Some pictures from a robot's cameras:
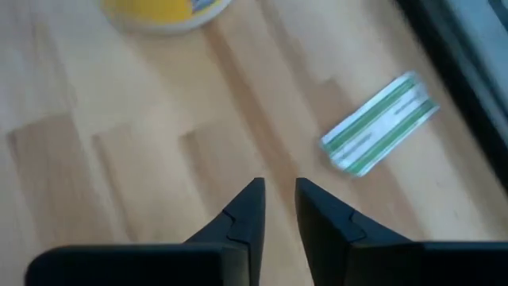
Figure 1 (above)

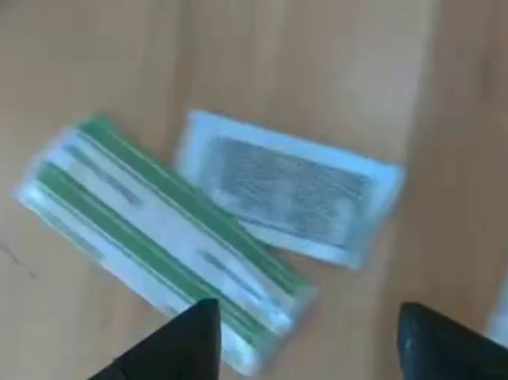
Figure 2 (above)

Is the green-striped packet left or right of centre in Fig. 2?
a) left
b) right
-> a
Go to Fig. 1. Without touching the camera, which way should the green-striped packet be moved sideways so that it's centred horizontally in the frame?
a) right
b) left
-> b
